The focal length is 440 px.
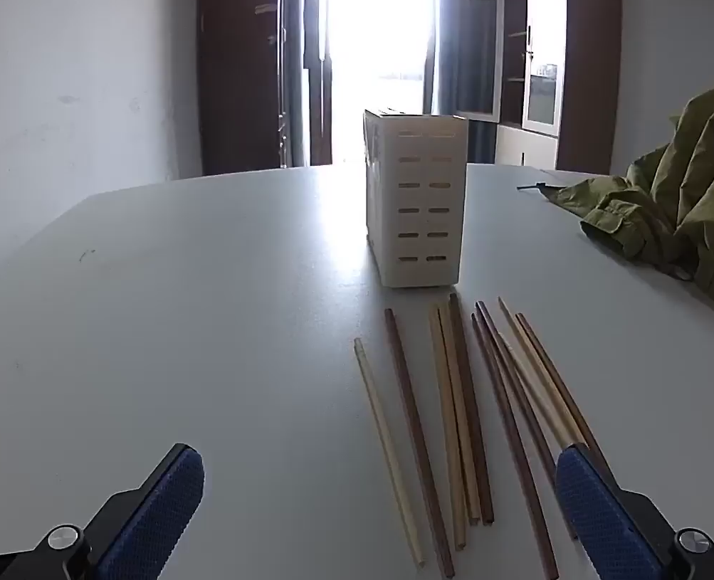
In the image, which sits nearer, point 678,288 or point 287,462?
point 287,462

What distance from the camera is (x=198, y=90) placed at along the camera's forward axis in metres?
2.123

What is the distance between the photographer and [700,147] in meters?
0.508

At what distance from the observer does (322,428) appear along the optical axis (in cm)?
26.0

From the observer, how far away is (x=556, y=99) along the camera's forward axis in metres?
2.181

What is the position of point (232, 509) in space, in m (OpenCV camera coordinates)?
(-0.067, 0.114, 0.203)

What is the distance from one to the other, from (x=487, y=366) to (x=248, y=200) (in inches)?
22.98

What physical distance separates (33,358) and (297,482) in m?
0.297

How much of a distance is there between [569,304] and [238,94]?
224.7 cm

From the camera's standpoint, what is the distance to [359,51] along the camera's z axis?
3132 mm

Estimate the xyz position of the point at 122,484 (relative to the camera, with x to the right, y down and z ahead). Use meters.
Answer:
(-0.140, 0.111, 0.212)

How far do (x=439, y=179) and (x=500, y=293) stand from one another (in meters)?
0.131

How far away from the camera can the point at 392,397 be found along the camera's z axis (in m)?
0.286

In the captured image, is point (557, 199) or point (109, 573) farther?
point (557, 199)

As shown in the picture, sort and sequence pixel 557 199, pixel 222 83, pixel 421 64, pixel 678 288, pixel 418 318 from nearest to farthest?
pixel 418 318 → pixel 678 288 → pixel 557 199 → pixel 222 83 → pixel 421 64

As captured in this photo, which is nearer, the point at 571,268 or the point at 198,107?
the point at 571,268

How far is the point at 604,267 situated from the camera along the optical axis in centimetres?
49.4

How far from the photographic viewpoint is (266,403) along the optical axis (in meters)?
0.283

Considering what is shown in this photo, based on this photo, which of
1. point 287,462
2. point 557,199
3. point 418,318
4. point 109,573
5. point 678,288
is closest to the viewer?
point 109,573

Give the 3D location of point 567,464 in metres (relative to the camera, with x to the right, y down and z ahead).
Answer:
(0.054, 0.044, 0.098)

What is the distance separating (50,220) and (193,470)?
103.9 cm

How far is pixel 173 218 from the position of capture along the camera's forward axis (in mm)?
696

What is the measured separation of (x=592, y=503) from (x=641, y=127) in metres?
2.643
